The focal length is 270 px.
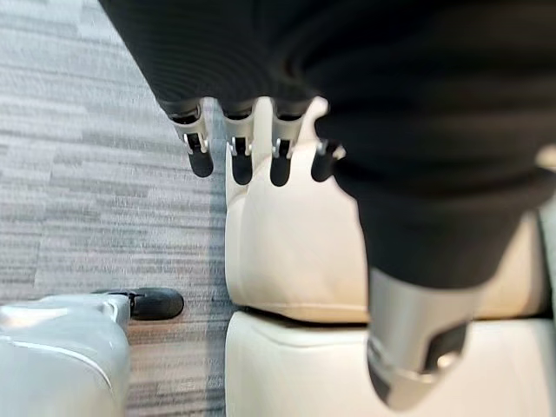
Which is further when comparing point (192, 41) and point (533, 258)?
point (533, 258)

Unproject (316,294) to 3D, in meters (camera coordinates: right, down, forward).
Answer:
(0.035, 0.074, 0.290)

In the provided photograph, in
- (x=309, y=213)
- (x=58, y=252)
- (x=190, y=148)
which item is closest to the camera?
(x=190, y=148)

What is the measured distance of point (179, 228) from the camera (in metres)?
0.61

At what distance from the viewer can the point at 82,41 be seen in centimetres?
62.6

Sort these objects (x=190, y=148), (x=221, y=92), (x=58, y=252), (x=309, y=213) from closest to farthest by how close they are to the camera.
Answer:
(x=221, y=92) < (x=190, y=148) < (x=309, y=213) < (x=58, y=252)

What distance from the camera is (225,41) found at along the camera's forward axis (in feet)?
0.21

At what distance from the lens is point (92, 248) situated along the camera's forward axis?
21.93 inches

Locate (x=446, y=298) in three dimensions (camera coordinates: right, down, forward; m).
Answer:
(0.034, 0.015, 0.056)

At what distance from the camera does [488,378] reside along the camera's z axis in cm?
31.7

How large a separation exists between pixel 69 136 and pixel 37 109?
8.5 centimetres

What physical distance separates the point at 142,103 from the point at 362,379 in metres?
0.70

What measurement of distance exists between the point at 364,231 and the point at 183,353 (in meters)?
0.62

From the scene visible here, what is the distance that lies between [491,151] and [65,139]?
750 millimetres

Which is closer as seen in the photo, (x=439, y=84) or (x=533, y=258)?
(x=439, y=84)

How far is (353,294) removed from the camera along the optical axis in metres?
0.29

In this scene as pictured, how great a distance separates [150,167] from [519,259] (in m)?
0.70

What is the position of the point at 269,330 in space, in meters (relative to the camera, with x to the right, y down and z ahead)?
(-0.018, 0.137, 0.353)

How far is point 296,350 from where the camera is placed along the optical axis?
297mm

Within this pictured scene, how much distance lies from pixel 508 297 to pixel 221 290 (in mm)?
511

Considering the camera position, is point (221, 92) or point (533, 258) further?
point (533, 258)

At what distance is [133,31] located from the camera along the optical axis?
0.06 m

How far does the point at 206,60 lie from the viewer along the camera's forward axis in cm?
7.2
